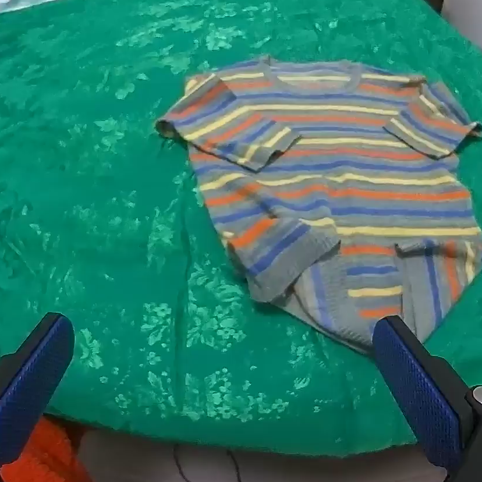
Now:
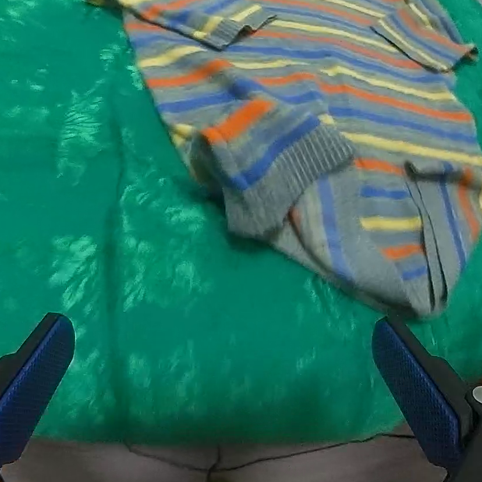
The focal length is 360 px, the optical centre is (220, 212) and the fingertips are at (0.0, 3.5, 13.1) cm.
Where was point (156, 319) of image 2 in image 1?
[205, 353]
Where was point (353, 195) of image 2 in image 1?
[340, 275]
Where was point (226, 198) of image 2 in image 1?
[248, 280]
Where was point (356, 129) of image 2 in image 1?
[355, 223]
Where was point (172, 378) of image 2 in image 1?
[212, 390]
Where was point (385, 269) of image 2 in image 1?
[363, 325]
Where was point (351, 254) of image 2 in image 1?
[336, 315]
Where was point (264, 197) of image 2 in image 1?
[269, 279]
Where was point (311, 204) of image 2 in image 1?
[306, 282]
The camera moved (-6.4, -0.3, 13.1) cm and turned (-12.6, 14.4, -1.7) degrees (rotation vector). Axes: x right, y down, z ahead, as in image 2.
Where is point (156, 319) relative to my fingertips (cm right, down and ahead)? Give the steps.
Match in image 1: (205, 353)
Lens distortion: too large to triangulate
Depth by eye ≈ 20.9 cm
Right of the camera ≈ -3.9 cm
Down from the camera ≈ 6.5 cm
From the fingertips = (right, down, depth) − fingertips = (-3.9, 6.5, 20.9) − (0.0, 3.5, 13.1) = (-3.9, 3.0, 7.8) cm
Would the fingertips close on that exact spot? no
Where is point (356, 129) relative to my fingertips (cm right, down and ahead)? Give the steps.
Match in image 1: (355, 223)
Lens distortion: noticeable, but triangulation still works here
With the camera's turn undone = (355, 223) rotated by (12.6, -14.4, 1.7) degrees = (261, 147)
Parallax in x = 261 − 356 = -95 px
Pixels from centre = 261 − 220 = 41 px
Depth = (focal length × move right − pixels from centre × move ahead) / parallax = (360 × (-6.4) − 41 × 13.1) / (-95) = (-2304 − 537.1) / (-95) = -2841.1 / (-95) = 29.9 cm
Right of the camera ≈ 12.1 cm
Down from the camera ≈ -7.4 cm
From the fingertips = (right, down, depth) − fingertips = (12.1, -7.4, 29.9) − (0.0, 3.5, 13.1) = (12.1, -10.9, 16.8) cm
Would the fingertips close on that exact spot? no
